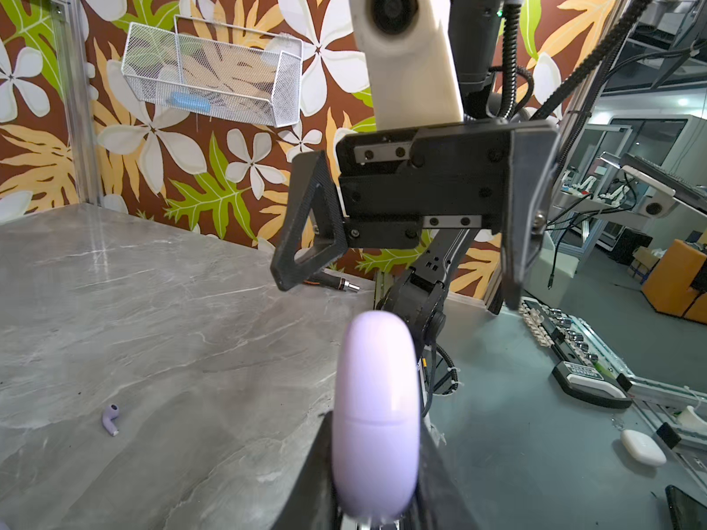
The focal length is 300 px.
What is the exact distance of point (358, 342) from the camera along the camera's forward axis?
3.00 inches

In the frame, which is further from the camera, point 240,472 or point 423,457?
point 240,472

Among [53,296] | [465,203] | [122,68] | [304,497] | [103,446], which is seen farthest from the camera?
[122,68]

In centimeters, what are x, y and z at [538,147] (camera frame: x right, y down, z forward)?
(8.2, -4.9, 12.6)

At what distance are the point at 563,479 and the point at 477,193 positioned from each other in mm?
423

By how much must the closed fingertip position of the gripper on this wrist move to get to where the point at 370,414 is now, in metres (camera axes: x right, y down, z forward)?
(-0.002, -0.020, -0.032)

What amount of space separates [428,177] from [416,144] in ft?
0.064

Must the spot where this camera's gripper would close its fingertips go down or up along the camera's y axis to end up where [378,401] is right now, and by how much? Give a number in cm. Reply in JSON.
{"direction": "up", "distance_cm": 2.2}

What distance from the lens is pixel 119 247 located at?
608mm

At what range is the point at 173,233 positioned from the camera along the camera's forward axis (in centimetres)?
70.6

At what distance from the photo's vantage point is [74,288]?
1.599 ft

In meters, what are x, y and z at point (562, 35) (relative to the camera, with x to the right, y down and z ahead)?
(0.387, -0.396, 0.524)

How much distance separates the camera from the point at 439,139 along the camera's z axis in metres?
0.157

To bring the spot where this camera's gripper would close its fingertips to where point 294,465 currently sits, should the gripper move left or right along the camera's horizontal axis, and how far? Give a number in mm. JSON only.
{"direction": "left", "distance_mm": 69}

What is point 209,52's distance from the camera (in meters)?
0.622

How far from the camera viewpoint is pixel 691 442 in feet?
1.473

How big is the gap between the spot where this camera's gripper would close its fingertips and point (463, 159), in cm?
13.3

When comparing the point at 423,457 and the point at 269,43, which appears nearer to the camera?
the point at 423,457

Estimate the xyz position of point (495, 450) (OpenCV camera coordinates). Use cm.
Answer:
(19.3, 23.6, 39.6)

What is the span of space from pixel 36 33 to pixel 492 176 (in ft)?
2.903

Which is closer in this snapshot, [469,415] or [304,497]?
[304,497]

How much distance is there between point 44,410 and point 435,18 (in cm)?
47.3

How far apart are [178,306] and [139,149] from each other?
1.484 feet

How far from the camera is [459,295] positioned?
29.58 inches

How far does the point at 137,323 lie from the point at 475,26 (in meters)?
0.524

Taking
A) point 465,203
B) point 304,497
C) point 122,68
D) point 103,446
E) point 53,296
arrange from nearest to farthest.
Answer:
point 304,497 < point 465,203 < point 103,446 < point 53,296 < point 122,68

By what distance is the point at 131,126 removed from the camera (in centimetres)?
71.6
